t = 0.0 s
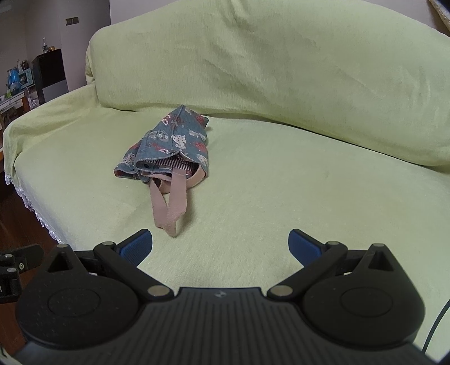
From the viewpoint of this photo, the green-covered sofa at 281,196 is 367 millimetres away.
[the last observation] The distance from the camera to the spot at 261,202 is 356 millimetres.
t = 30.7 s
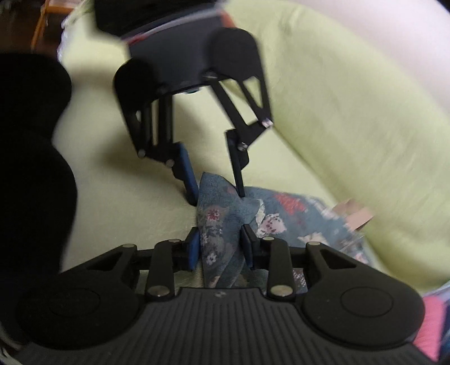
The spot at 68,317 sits 35 millimetres from the camera.
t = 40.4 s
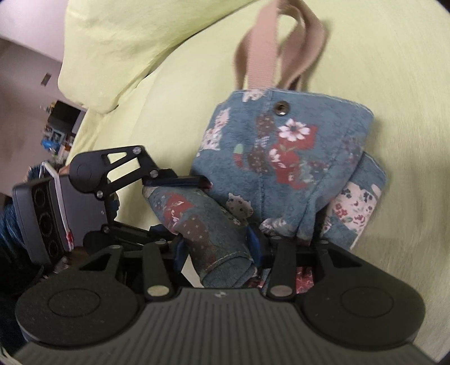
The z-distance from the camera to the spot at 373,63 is 121 millimetres.
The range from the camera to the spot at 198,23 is 381 millimetres.
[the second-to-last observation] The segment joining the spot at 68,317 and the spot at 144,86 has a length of 118 millimetres.
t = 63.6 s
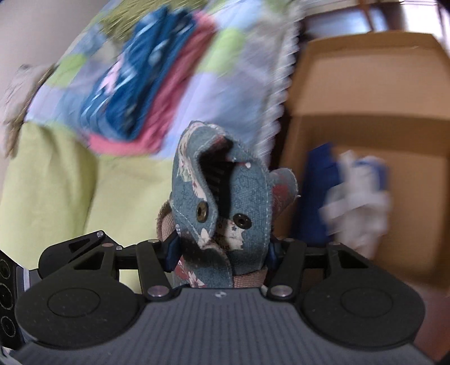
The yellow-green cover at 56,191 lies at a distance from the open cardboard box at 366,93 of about 1000 millimetres.
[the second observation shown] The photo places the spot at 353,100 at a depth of 392 millimetres.
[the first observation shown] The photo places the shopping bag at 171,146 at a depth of 442 millimetres.
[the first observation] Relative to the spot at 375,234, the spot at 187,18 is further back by 243 millimetres.
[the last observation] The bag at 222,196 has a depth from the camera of 99 millimetres.
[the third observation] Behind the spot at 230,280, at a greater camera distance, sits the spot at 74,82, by 643 millimetres.
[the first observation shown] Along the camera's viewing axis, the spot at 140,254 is 111 millimetres out.
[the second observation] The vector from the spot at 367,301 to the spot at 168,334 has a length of 54 millimetres.
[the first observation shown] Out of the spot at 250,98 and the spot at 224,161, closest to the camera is the spot at 224,161.
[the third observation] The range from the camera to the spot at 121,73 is 639 millimetres.
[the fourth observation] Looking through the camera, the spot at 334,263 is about 70 millimetres away.
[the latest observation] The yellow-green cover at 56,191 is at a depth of 646 millimetres.
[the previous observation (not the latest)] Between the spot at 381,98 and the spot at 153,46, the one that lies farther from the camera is the spot at 153,46.
